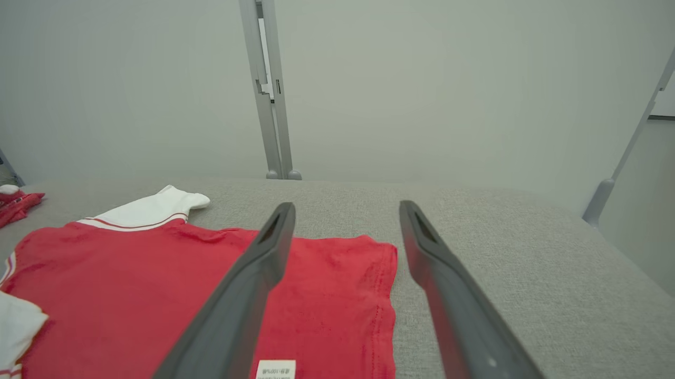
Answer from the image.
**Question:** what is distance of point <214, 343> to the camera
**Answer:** 55 millimetres.

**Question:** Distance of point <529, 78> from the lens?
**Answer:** 635 millimetres.

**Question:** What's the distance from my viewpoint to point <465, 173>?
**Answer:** 770 millimetres.

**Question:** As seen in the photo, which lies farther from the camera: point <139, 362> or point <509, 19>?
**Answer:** Point <509, 19>.

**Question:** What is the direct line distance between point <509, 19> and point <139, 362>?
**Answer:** 850 millimetres.

